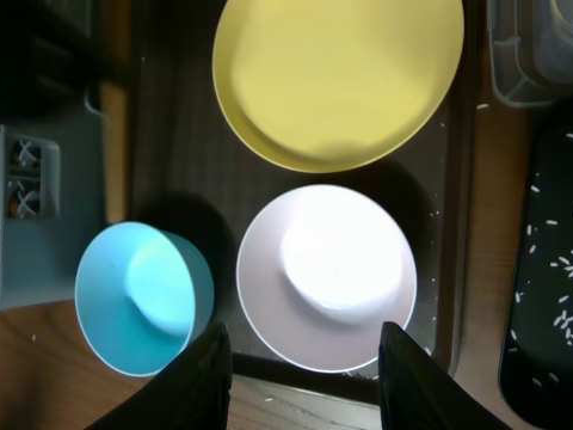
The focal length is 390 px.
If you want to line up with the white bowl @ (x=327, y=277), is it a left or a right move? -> right
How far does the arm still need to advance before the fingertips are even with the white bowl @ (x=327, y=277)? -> 17 centimeters
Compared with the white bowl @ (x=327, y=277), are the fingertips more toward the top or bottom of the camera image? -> bottom
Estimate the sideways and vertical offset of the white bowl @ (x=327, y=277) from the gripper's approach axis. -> right: 2 centimeters, down: 9 centimeters
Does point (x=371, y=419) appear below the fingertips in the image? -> yes
